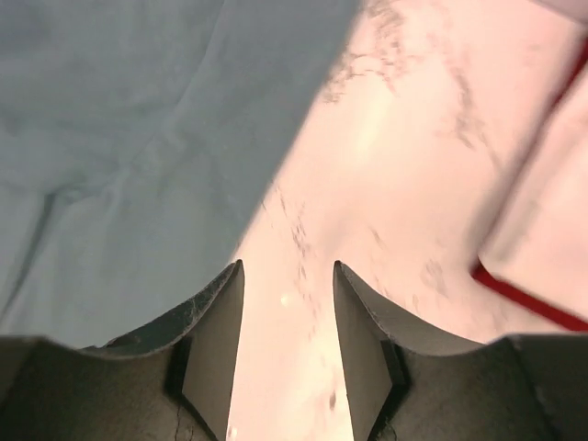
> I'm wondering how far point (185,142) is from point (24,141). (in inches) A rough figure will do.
5
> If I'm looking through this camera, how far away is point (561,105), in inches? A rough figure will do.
10
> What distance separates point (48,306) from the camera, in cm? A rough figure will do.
26
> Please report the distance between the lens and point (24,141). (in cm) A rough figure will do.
26
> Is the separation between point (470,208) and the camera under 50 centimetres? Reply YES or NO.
YES
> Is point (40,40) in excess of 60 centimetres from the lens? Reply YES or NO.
NO
